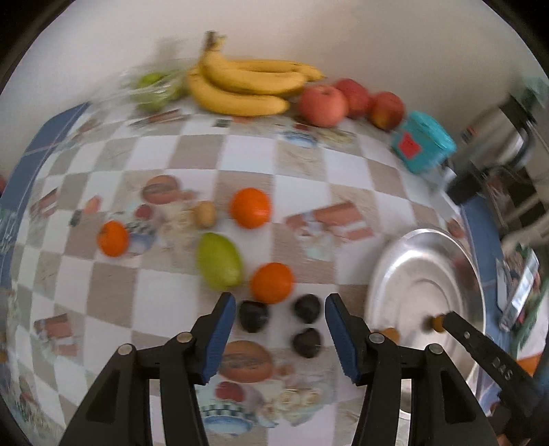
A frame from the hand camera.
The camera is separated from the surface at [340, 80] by 28.2 centimetres.
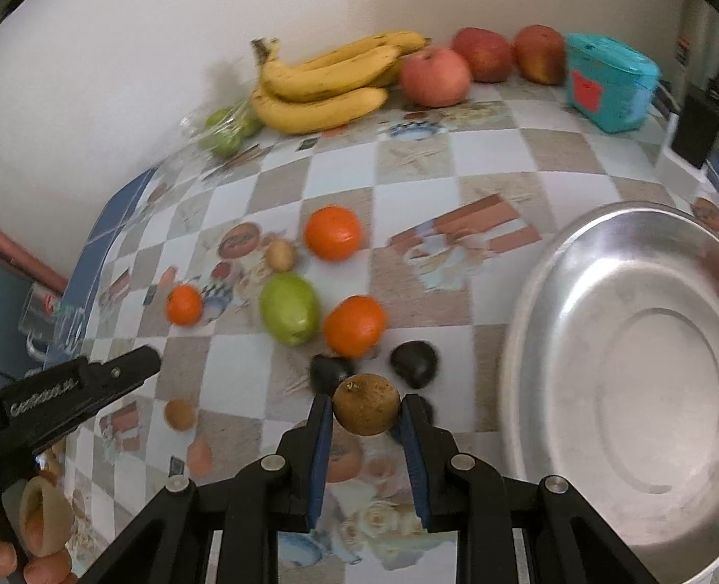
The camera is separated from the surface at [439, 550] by 12.0 centimetres.
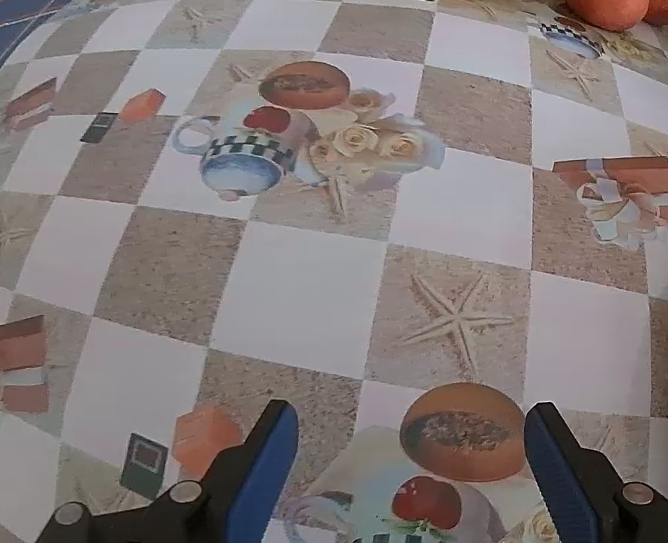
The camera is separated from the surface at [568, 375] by 15.9 centimetres.
